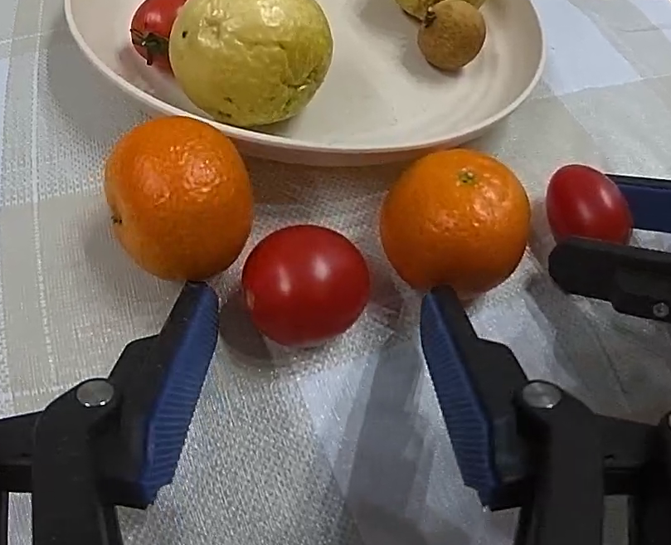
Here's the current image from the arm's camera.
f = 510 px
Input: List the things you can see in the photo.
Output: Oranges, red tomatoes, a yellow-green fruit, a small brown fruit, a plate, a tablecloth, gripper jaws
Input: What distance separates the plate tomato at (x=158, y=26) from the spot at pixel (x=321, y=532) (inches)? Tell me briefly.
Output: I'd say 7.5 in.
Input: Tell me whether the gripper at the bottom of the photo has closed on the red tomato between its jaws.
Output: No, its jaws are open with the tomato sitting between and beyond their tips.
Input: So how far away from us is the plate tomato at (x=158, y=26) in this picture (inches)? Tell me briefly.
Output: 6.9 in or so.
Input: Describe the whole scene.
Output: Two orange citrus fruits and a red tomato sit on a pale checked tablecloth in front of a light plate holding more fruit. Black gripper jaws with ridged blue pads reach in from the bottom, on either side of the central tomato. At the right, a smaller red tomato is beside another black and blue jaw-like part.
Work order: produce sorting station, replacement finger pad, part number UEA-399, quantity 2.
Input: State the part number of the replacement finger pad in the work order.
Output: The part number is UEA-399.
